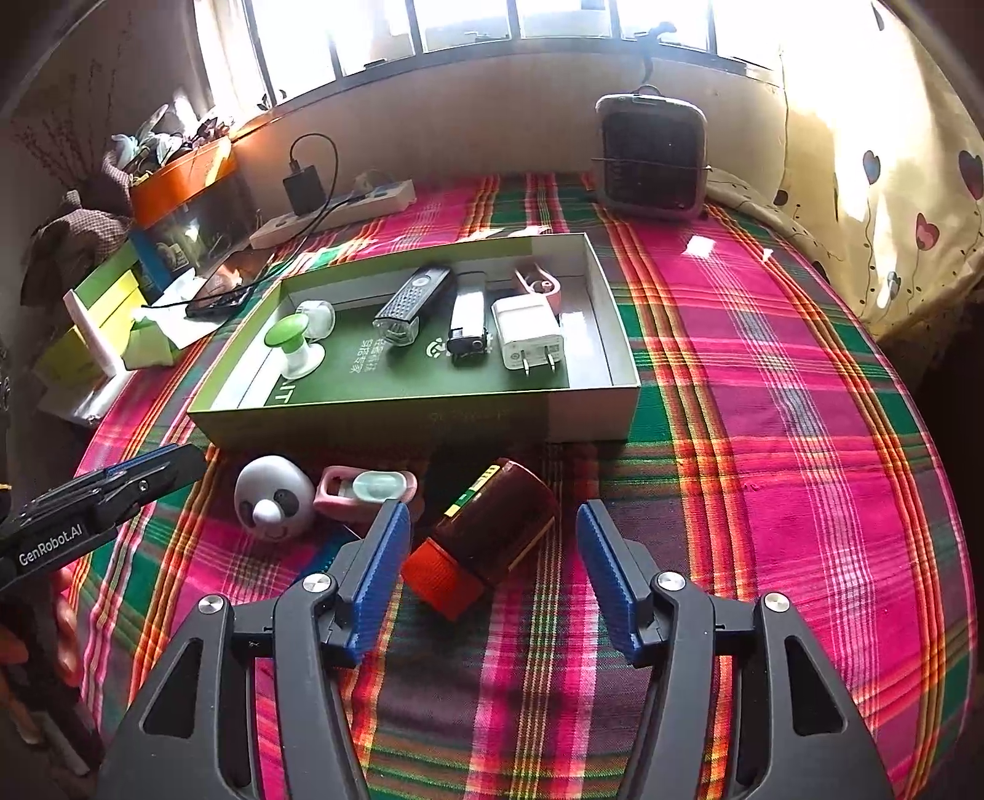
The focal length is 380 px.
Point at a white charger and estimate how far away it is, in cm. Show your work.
Location: (531, 337)
Edge pixels: (499, 339), (559, 326)
Size in the image = sqrt((559 - 499)**2 + (339 - 326)**2) = 61 px
Real size ~ 3.3 cm
Depth = focal length * real size / size in the image = 380 * 3.3 / 61 = 20.6 cm
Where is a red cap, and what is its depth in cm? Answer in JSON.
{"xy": [432, 573], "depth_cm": 11.4}
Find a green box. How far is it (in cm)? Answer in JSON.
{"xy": [394, 404], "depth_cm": 15.5}
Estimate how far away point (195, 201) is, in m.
0.414
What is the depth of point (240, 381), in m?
0.222
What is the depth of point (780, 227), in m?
0.309
